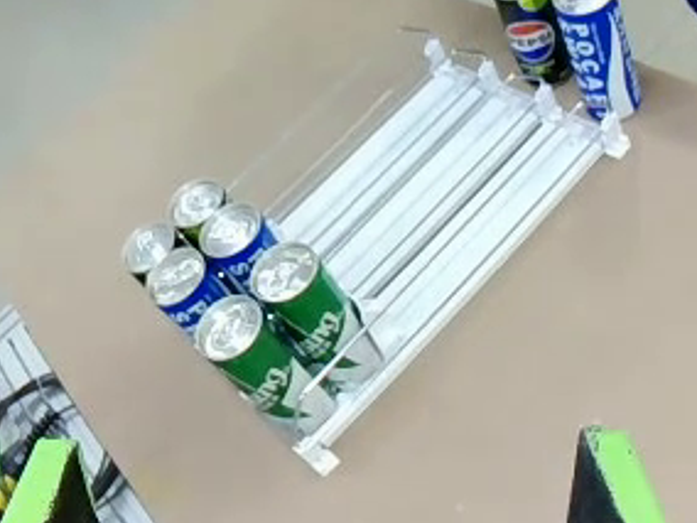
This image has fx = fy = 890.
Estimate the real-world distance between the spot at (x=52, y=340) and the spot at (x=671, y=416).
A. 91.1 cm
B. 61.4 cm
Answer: B
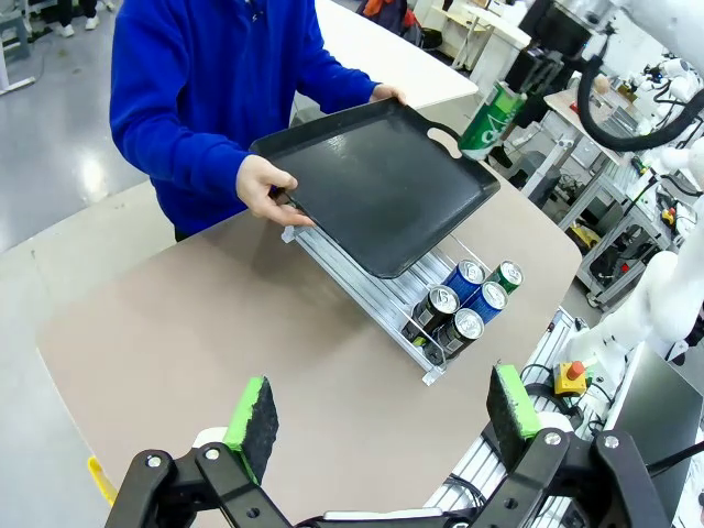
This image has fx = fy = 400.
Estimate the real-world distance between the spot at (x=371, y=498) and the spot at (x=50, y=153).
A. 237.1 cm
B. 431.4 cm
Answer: A
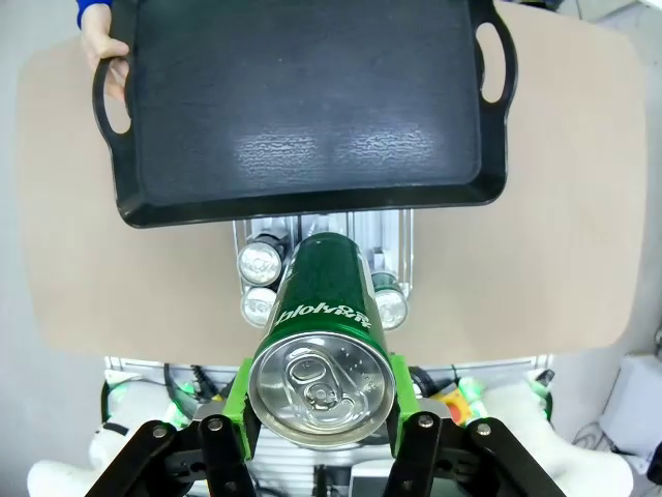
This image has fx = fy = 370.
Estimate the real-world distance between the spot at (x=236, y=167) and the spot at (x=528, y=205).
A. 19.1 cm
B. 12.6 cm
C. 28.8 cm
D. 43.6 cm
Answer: D
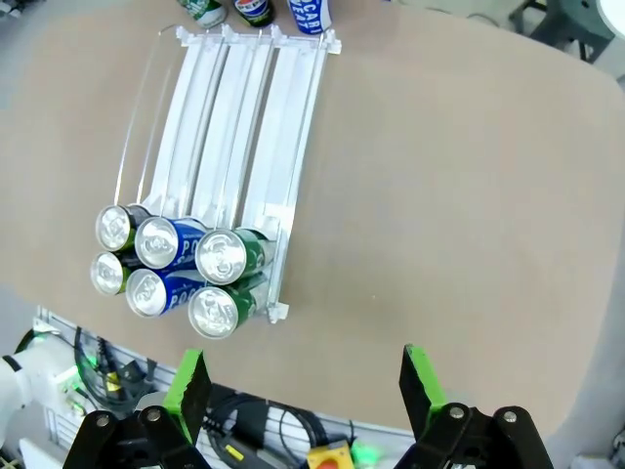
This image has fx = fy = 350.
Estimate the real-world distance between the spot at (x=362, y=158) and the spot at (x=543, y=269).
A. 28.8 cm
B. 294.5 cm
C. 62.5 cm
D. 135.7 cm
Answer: A
